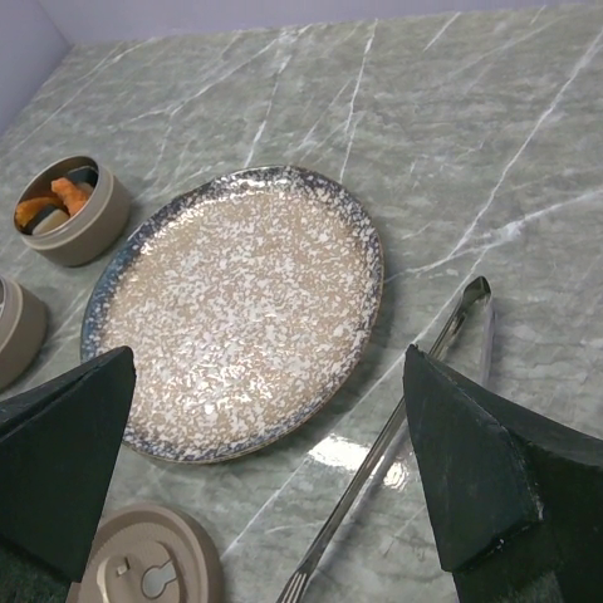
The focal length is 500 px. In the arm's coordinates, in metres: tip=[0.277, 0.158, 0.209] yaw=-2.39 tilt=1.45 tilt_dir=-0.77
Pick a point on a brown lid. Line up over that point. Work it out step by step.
Brown lid: at (152, 553)
Where the gripper would land: (394, 491)
Gap right in the picture ≈ -0.159 m
Gap up in the picture ≈ -0.033 m
Picture right, in the arm's axes = (cos(yaw), sin(yaw)) = (cos(-2.39), sin(-2.39)) = (-0.731, -0.683)
Picture up, in the arm's axes = (-sin(yaw), cos(yaw)) = (0.683, -0.731)
Move = gap right × picture right + gap up × picture up = -0.159 × (-0.731, -0.683) + (-0.033) × (0.683, -0.731) = (0.094, 0.133) m
Target = tip + move = (0.277, 0.158) + (0.094, 0.133) = (0.371, 0.291) m
Distance to move = √(0.094² + 0.133²) = 0.163 m
Lined up before moving (within 0.02 m)? 0.163 ≥ 0.02, so no
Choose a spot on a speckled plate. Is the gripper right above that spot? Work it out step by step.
Speckled plate: at (241, 295)
Where the gripper would land: (394, 491)
Gap right in the picture ≈ -0.107 m
Gap up in the picture ≈ 0.161 m
Picture right, in the arm's axes = (cos(yaw), sin(yaw)) = (cos(-2.39), sin(-2.39)) = (-0.731, -0.683)
Picture up, in the arm's axes = (-sin(yaw), cos(yaw)) = (0.683, -0.731)
Move = gap right × picture right + gap up × picture up = -0.107 × (-0.731, -0.683) + 0.161 × (0.683, -0.731) = (0.188, -0.045) m
Target = tip + move = (0.277, 0.158) + (0.188, -0.045) = (0.465, 0.113) m
Distance to move = √(0.188² + (-0.045)²) = 0.193 m
Lined up (within 0.02 m)? 0.193 ≥ 0.02, so no
